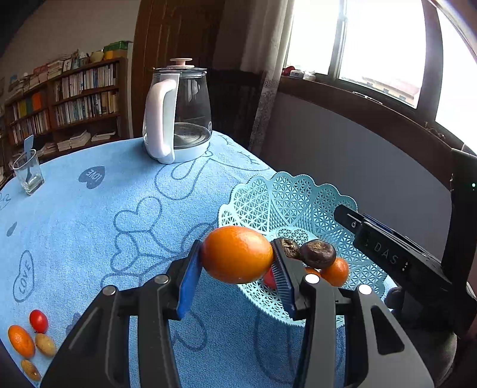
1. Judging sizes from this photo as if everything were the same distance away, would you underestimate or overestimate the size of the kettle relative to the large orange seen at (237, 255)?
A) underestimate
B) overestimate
A) underestimate
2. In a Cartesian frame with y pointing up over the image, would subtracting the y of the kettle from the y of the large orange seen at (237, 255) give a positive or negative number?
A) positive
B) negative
B) negative
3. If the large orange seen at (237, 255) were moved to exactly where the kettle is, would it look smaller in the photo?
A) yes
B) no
A) yes
